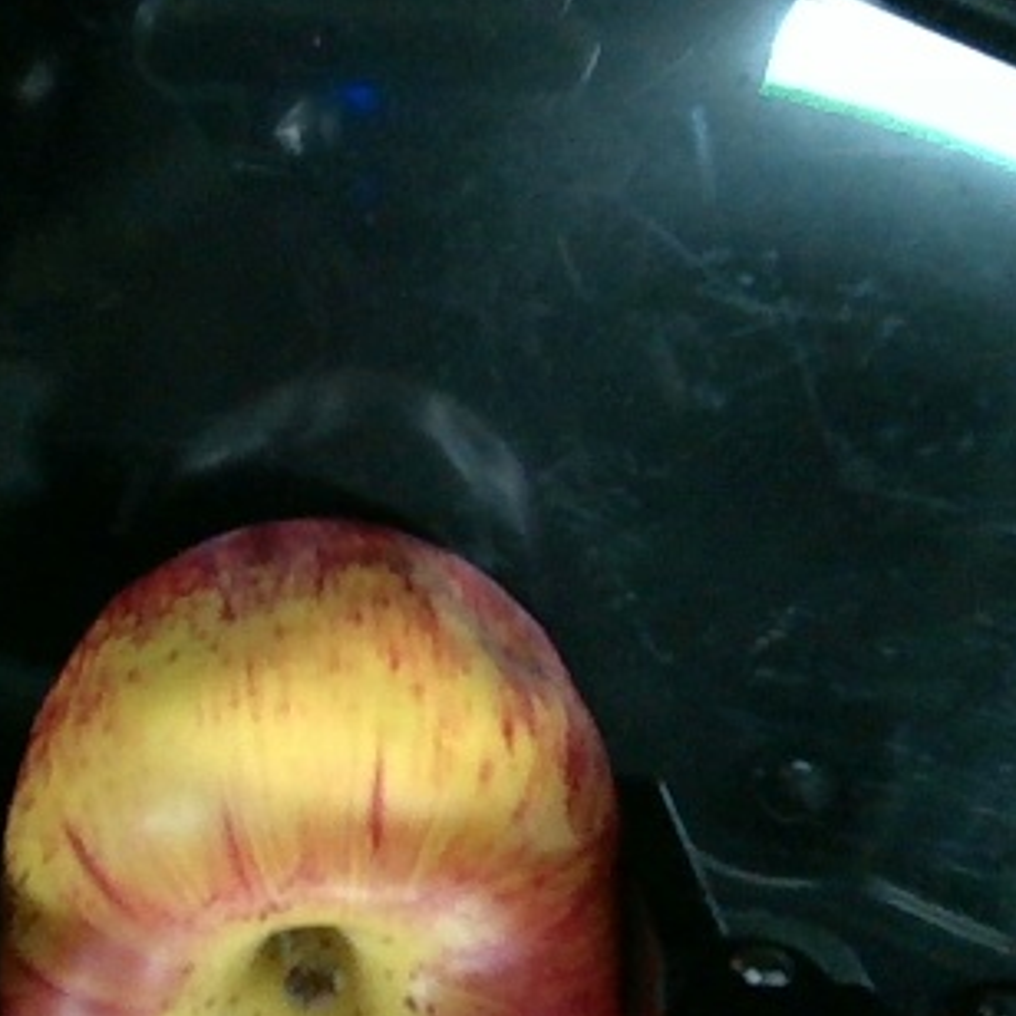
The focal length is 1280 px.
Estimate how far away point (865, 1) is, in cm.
15.9
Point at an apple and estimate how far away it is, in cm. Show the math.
Location: (308, 935)
Opposite edges: (4, 842), (615, 842)
Span in the image = 615 - 4 = 611 px
Actual span ≈ 6.1 cm
Depth = focal length × actual span / span in the image = 1280 × 6.1 / 611 = 12.8 cm
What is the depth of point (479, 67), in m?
0.162
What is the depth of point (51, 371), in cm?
17.1
